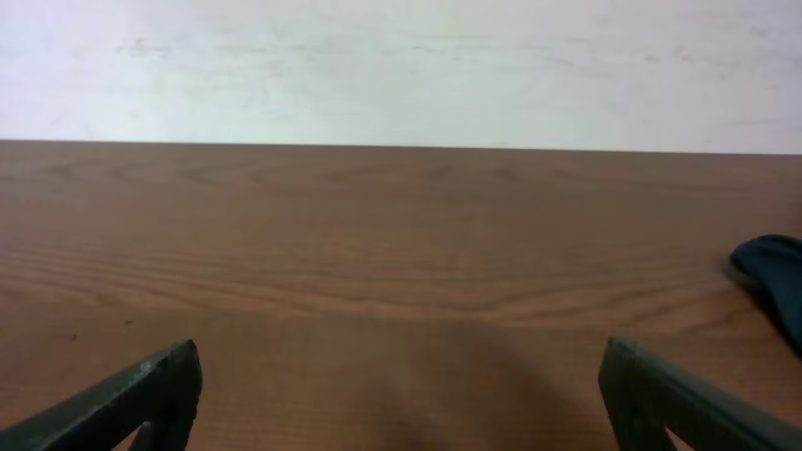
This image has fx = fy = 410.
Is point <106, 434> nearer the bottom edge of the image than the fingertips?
yes

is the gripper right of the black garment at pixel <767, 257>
no

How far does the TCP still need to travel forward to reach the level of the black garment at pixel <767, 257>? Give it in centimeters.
21.8 centimeters

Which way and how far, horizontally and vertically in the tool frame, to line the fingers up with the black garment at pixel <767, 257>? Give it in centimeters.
right by 30.1 centimeters; down by 9.0 centimeters

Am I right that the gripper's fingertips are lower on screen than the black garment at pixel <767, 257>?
yes

